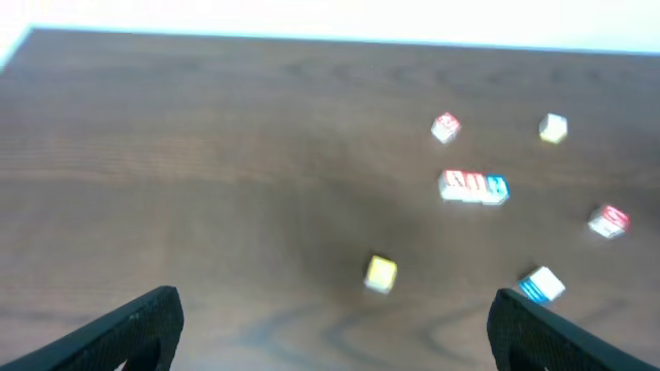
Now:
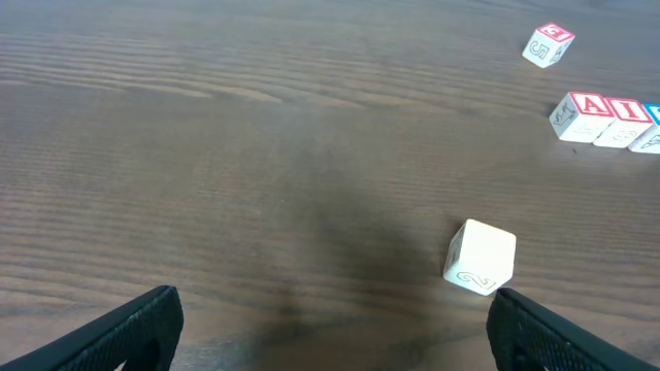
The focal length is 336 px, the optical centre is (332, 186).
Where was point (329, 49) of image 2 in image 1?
[307, 137]
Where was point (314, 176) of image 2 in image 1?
[299, 231]
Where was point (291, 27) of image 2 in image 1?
[282, 118]
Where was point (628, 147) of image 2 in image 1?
[481, 202]
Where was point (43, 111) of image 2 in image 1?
[144, 196]
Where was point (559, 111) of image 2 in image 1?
[440, 180]
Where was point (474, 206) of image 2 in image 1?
[386, 242]
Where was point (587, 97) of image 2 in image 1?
[454, 173]
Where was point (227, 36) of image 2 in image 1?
[241, 129]
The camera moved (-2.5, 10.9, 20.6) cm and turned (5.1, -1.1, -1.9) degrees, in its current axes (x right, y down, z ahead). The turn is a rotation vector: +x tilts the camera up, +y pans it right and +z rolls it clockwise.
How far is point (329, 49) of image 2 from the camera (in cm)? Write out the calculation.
Match in image 1: (307, 137)
Lens distortion: small
Corrected for the turn = (307, 137) rotated by (-5.1, 1.1, 1.9) degrees = (315, 167)
Shift in y = 167 − 49 = 118 px
Pixels from centre = 167 − 186 = -19 px
Depth = (focal length × move down − pixels from centre × move ahead) / shift = (336 × 10.9 − (-19) × 20.6) / 118 = (3662.4 − (-391.4)) / 118 = 4053.8 / 118 = 34.4 cm
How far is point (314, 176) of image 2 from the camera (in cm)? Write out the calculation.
Match in image 1: (299, 231)
Lens distortion: small
Corrected for the turn = (299, 231) rotated by (-5.1, 1.1, 1.9) degrees = (303, 261)
Shift in y = 261 − 176 = 85 px
Pixels from centre = 261 − 186 = 75 px
Depth = (focal length × move down − pixels from centre × move ahead) / shift = (336 × 10.9 − 75 × 20.6) / 85 = (3662.4 − 1545) / 85 = 2117.4 / 85 = 24.9 cm
